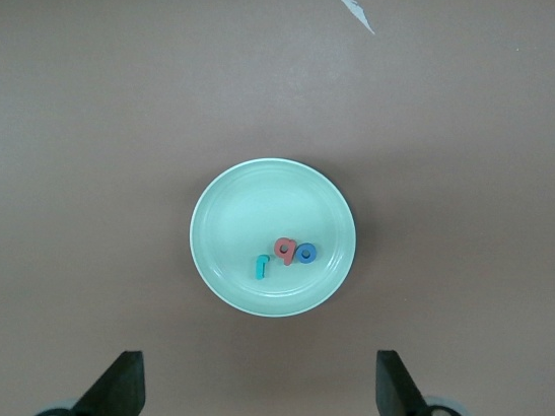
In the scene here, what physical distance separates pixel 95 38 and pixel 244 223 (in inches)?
10.76

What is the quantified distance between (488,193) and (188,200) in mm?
364

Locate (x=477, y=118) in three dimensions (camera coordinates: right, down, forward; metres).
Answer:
(0.230, -0.103, 0.445)

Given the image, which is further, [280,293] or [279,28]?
[280,293]

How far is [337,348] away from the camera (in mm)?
521

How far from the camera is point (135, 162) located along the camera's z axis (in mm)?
482

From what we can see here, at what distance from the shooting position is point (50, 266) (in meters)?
0.520

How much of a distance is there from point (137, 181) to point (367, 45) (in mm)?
315

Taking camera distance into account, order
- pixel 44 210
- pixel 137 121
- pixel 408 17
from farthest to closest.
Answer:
pixel 44 210, pixel 137 121, pixel 408 17

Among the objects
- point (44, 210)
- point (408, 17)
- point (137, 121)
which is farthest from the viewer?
point (44, 210)

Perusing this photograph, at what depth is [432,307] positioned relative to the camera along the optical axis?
500 millimetres

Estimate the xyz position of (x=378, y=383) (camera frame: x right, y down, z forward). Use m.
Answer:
(0.038, 0.066, 0.146)

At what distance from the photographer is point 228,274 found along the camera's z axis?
49.6 centimetres

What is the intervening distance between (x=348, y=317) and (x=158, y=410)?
11.97 inches

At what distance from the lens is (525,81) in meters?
0.433

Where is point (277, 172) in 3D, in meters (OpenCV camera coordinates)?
(0.000, -0.041, 0.466)

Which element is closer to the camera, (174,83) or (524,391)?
(174,83)

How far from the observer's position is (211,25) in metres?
0.442

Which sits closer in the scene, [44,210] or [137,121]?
[137,121]

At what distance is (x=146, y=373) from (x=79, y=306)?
0.426ft

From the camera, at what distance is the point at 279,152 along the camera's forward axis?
469mm

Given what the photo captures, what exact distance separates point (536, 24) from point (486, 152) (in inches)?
5.66

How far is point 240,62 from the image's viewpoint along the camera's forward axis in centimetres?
44.9
